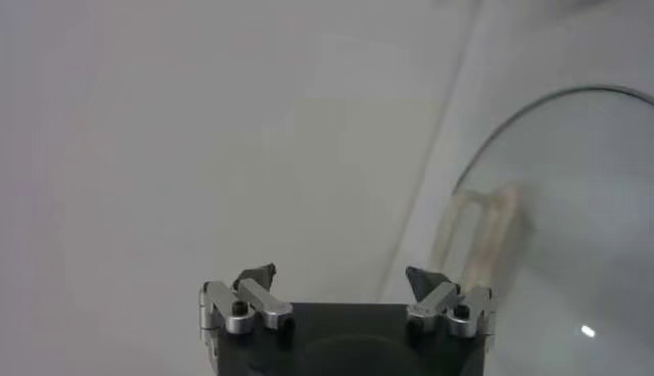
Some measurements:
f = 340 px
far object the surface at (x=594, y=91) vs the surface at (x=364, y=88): The surface at (x=364, y=88).
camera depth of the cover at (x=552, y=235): 245 millimeters.
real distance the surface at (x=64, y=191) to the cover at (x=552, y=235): 631 millimeters.
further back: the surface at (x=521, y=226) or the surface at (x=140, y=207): The surface at (x=140, y=207).
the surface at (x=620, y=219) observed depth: 199 millimeters.
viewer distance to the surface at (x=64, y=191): 512 millimeters.
